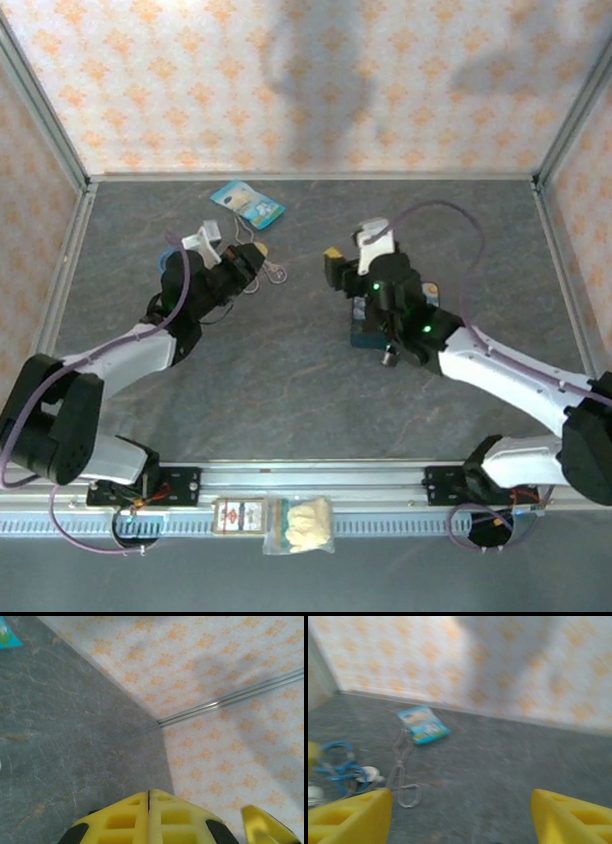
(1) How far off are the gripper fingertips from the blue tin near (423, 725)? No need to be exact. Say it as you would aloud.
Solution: forty-one centimetres
